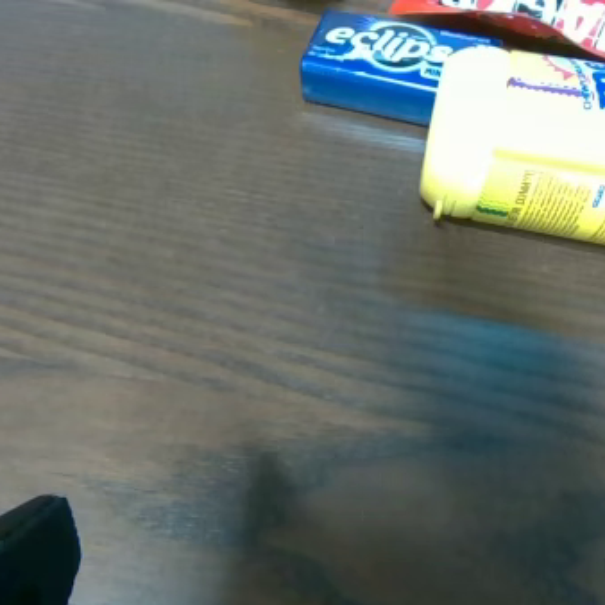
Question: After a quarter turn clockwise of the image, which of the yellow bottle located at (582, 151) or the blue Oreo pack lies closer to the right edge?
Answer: The blue Oreo pack

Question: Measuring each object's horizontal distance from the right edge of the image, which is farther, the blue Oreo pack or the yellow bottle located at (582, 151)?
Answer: The blue Oreo pack

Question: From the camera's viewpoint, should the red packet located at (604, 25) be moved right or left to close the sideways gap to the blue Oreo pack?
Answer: Left

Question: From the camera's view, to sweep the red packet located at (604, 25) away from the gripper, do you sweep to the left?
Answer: No

